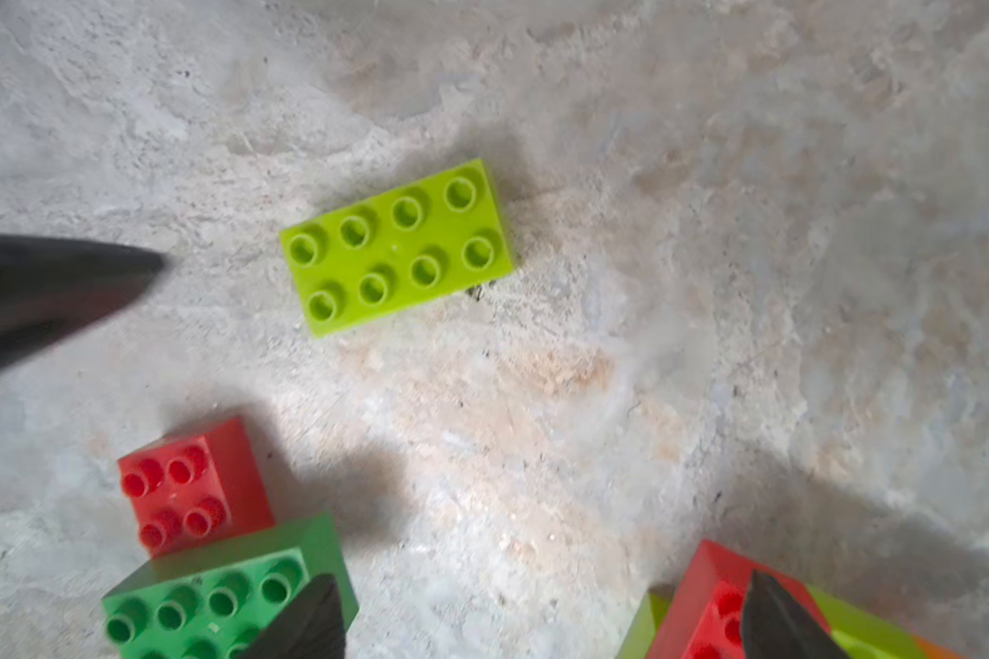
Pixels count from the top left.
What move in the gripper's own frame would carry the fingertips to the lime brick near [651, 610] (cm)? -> right: 3.6 cm / down: 7.8 cm / forward: 5.1 cm
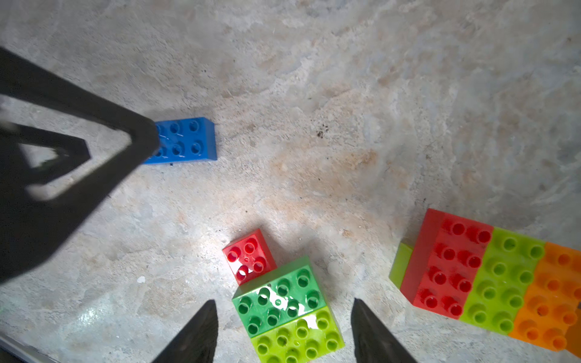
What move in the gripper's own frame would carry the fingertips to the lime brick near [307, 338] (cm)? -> right: 1.8 cm / down: 7.0 cm / forward: 2.7 cm
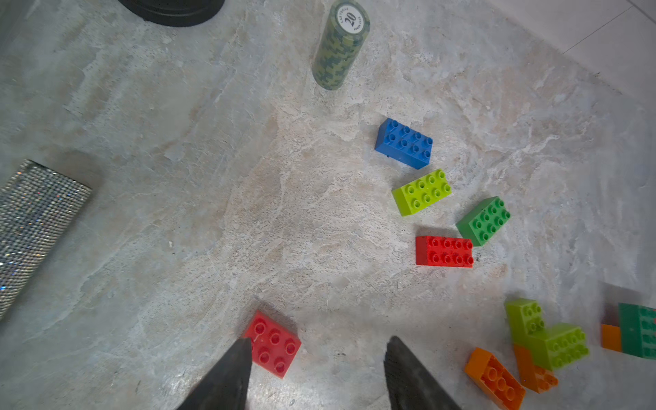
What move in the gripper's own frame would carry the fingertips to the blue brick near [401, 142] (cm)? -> right: 9.2 cm / up: 4.0 cm / forward: 19.8 cm
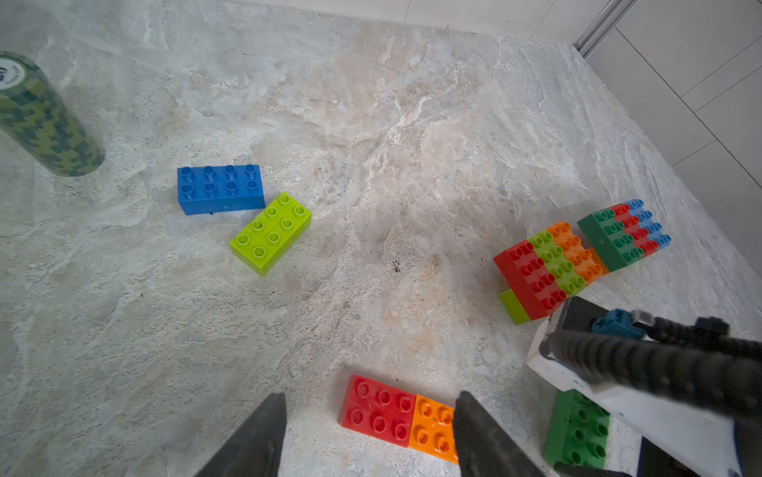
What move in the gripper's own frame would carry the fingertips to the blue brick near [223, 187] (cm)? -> left: 12.0 cm / up: 3.2 cm / forward: 15.4 cm
